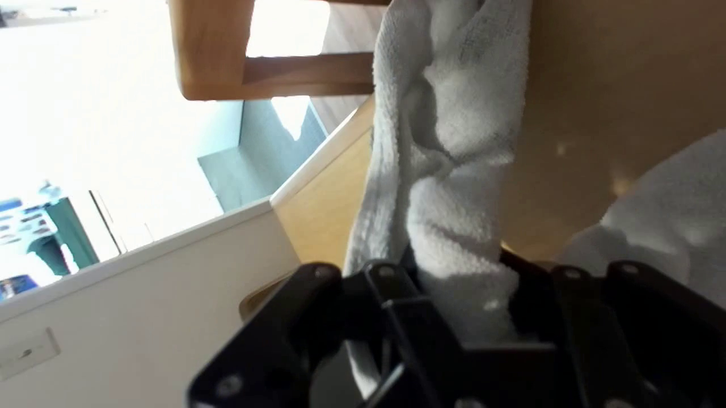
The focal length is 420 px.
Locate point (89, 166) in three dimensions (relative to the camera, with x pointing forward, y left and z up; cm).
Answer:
(276.6, 183.3, 26.3)

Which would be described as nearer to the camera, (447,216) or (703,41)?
(447,216)

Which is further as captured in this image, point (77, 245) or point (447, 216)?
point (77, 245)

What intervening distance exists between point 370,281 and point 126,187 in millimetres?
3421

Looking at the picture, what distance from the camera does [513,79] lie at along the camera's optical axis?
14.7 cm

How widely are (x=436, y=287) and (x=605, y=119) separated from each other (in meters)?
0.146

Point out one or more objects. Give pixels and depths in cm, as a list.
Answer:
- towel (464, 102): 15.2 cm

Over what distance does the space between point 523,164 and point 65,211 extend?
11.161ft

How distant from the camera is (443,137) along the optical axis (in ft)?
0.510

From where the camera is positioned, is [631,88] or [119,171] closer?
[631,88]

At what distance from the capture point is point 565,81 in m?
0.217

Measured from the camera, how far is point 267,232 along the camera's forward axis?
1.255m

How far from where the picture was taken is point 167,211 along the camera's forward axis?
10.272ft

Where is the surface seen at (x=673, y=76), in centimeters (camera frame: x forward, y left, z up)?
(18.3, -13.5, 5.7)

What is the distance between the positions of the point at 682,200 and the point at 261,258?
1.174 meters

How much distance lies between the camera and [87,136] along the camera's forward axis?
98.98 inches

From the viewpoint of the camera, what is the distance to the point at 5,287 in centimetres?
264.3

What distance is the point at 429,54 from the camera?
16.3 centimetres
